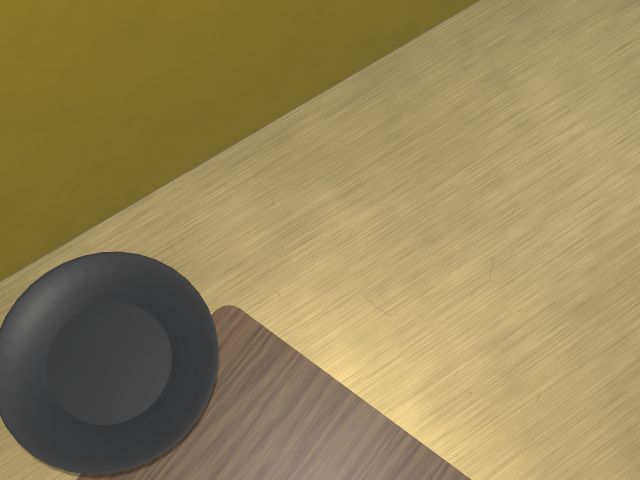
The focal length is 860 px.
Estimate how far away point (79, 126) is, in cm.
90.7
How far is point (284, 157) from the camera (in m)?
0.681
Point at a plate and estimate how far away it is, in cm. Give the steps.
Position in the image: (106, 362)
Endpoints: (109, 252), (109, 473)
Size in pixels = 473 - 252 = 221 px
Real size ~ 15.8 cm
Distance from the camera = focal length * real size / size in pixels = 860 * 15.8 / 221 = 61.5 cm
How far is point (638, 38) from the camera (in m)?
0.724
